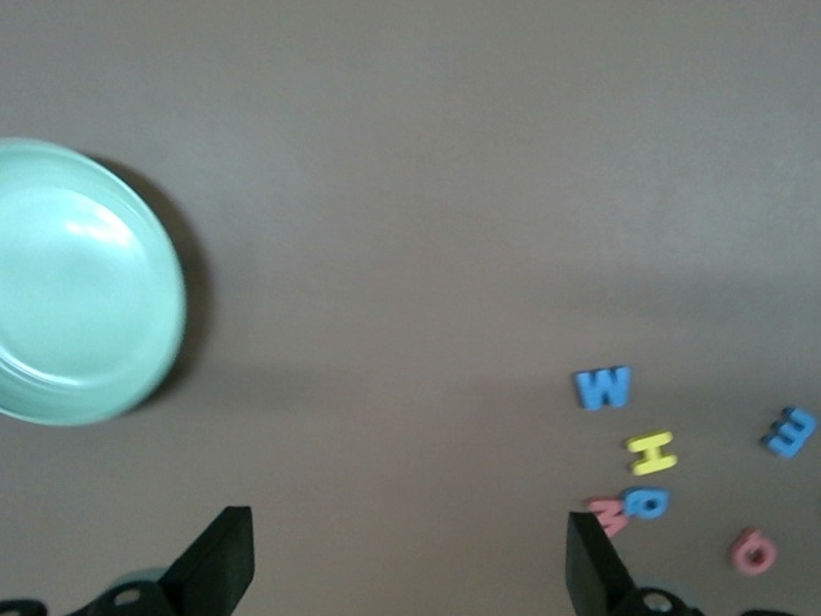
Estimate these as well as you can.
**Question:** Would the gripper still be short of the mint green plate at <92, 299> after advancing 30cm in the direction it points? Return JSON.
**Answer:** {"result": false}

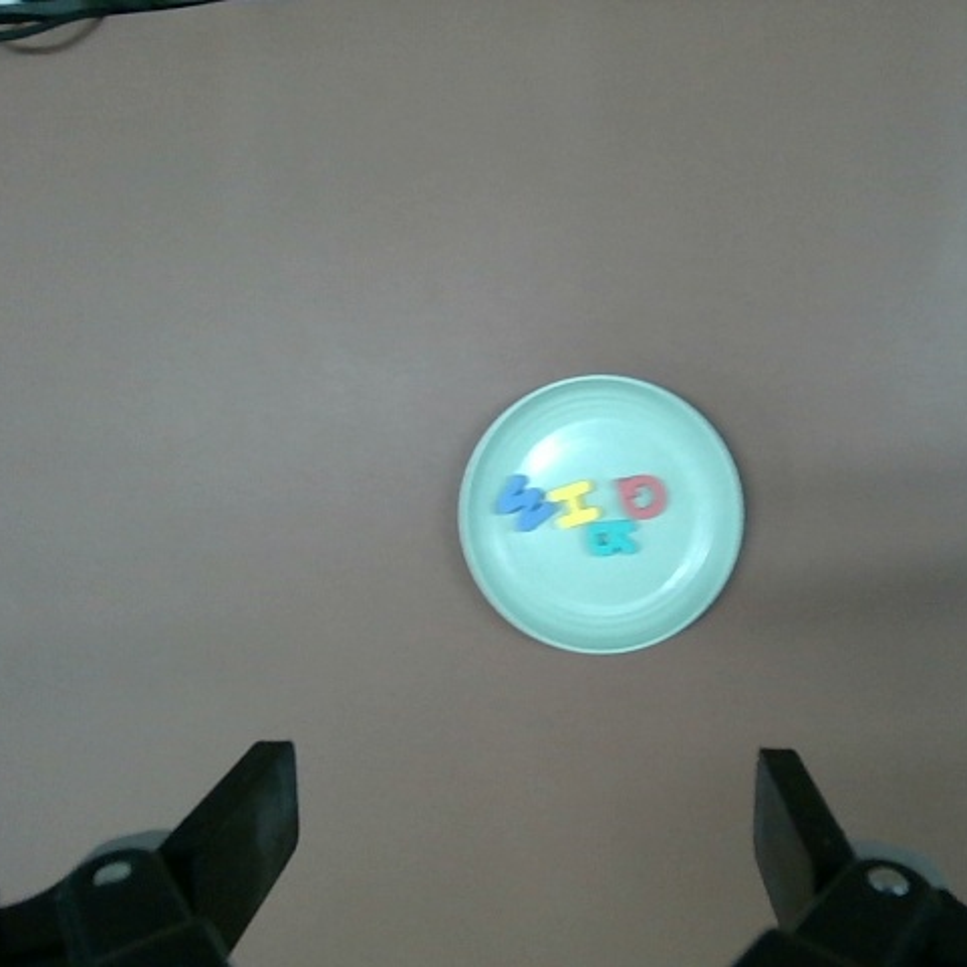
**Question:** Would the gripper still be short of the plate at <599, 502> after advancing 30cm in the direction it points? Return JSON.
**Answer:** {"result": true}

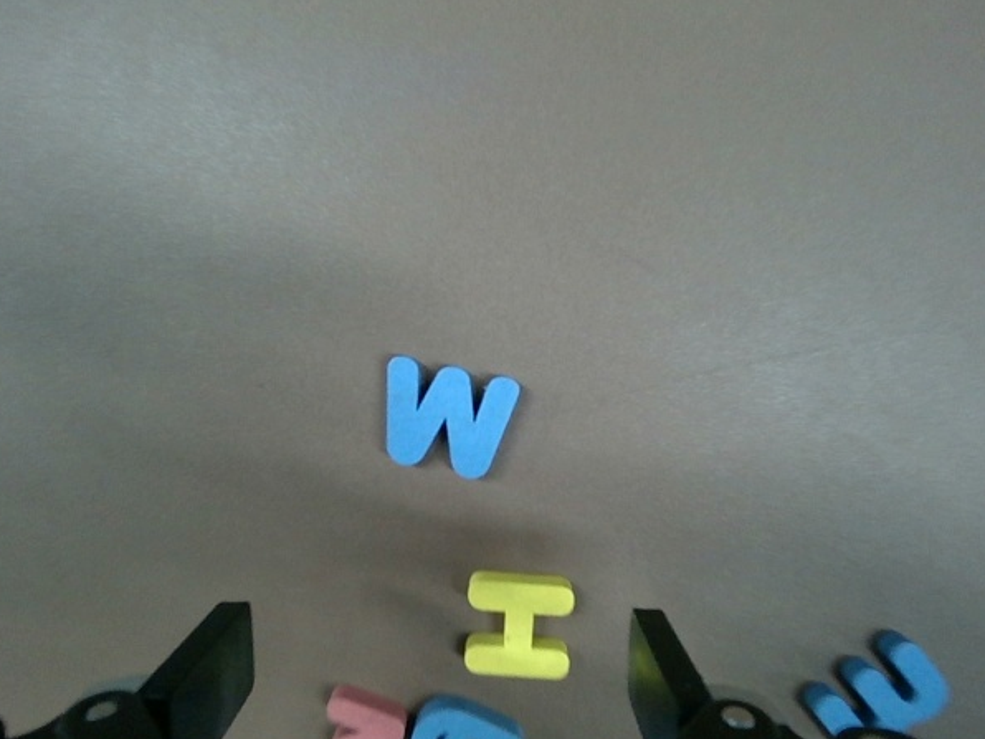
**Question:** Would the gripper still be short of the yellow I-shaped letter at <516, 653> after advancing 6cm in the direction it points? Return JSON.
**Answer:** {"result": false}

